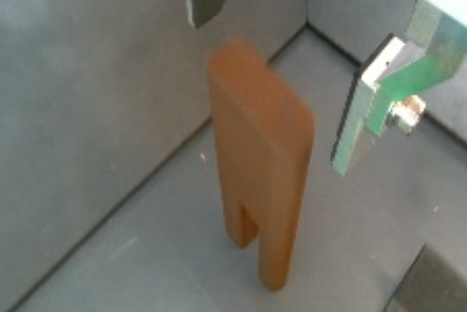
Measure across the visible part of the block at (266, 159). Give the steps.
True size ≈ 14.7 cm
Edges: (254, 50), (282, 286)
Size in pixels = √((282 - 254)² + (286 - 50)²) = 238 px
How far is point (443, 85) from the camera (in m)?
0.32
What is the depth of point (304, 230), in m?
0.29
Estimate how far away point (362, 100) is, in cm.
10.6
